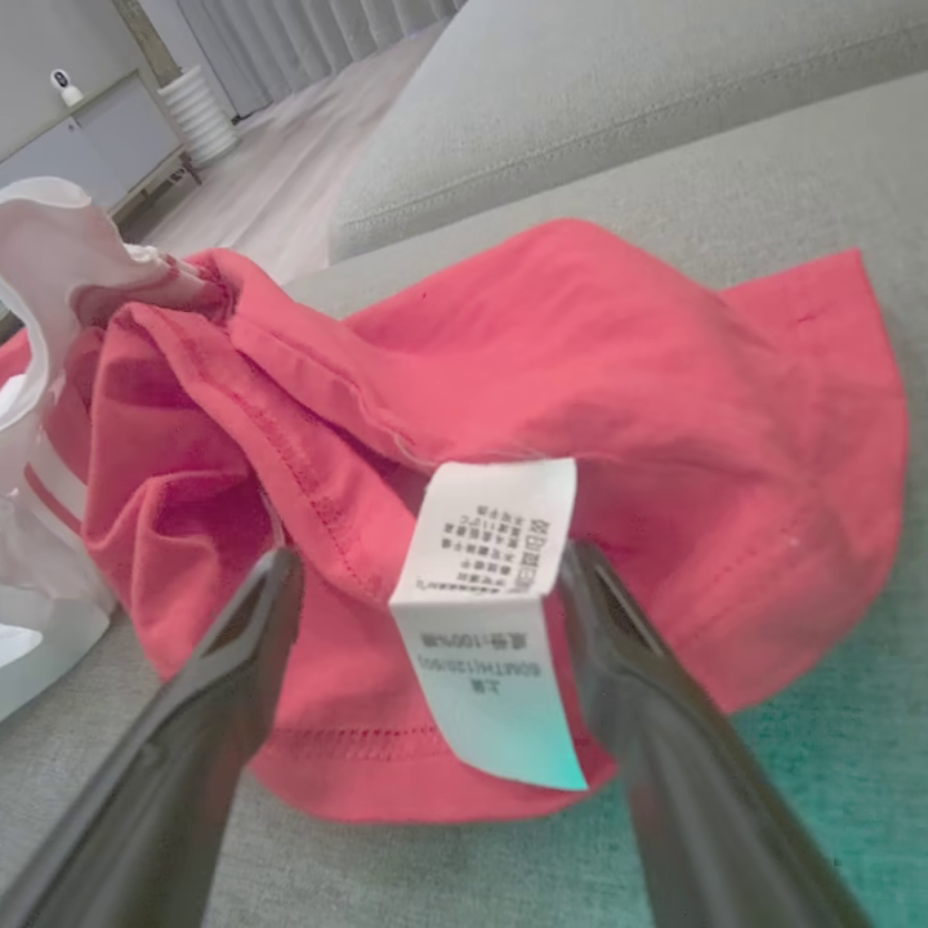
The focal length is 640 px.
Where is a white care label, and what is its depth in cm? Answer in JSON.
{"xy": [486, 619], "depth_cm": 9.8}
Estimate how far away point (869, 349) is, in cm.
12.3
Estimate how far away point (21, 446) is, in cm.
18.2
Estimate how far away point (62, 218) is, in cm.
17.5
